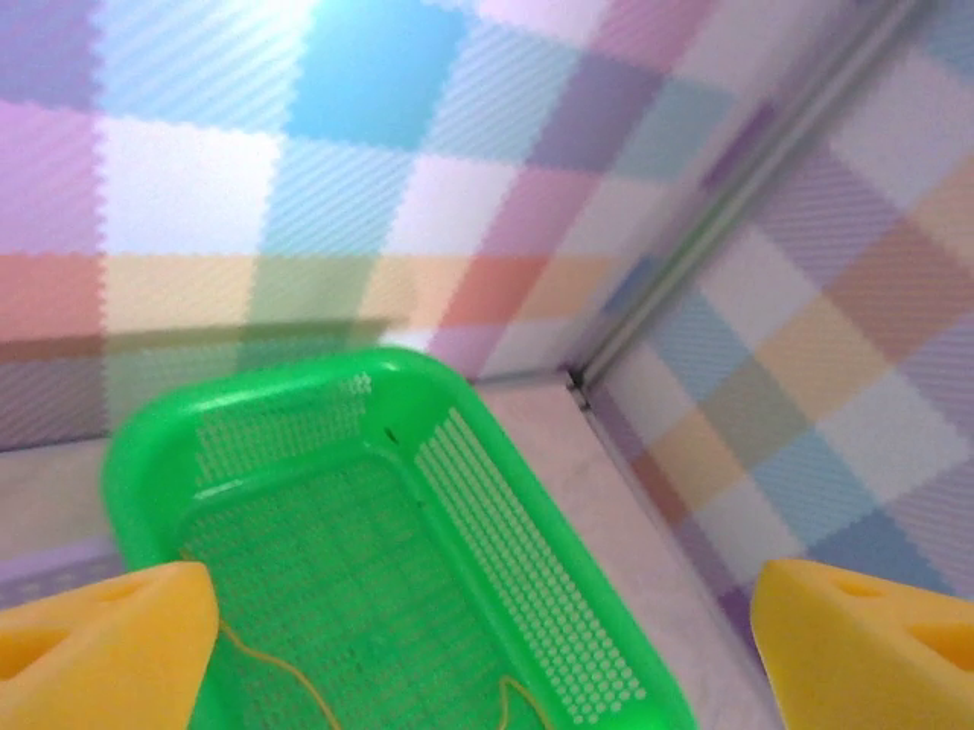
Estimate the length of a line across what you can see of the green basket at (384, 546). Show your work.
Actual size ≈ 20.8 cm
Edge pixels: (287, 661), (538, 484)
Size in pixels = sqrt((538 - 287)^2 + (661 - 484)^2) = 307 px
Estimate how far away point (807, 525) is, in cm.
56.4
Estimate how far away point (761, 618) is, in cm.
9.3
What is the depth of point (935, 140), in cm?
45.5
